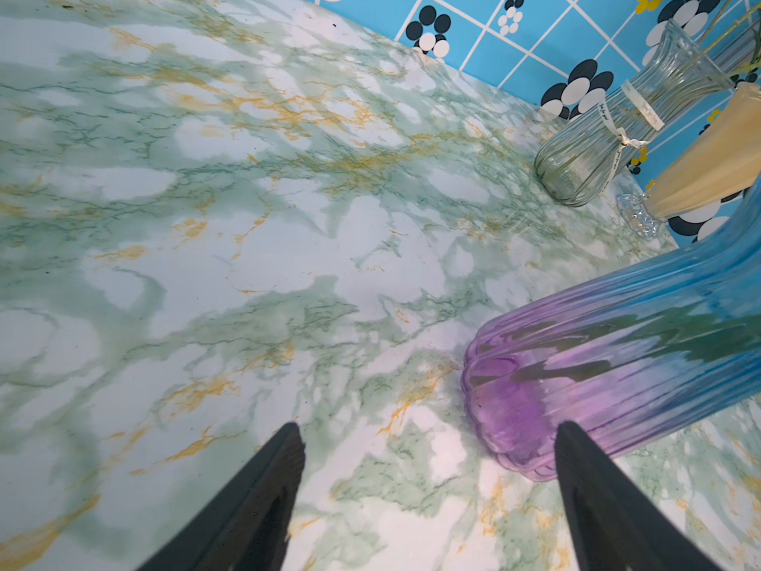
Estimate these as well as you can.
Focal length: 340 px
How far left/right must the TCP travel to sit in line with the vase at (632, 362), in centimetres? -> Right 9.9 cm.
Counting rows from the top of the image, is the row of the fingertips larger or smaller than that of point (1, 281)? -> Larger.
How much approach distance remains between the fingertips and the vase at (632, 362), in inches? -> 2.3 in.
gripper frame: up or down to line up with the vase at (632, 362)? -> Down.
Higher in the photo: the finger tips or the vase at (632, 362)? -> The vase at (632, 362).
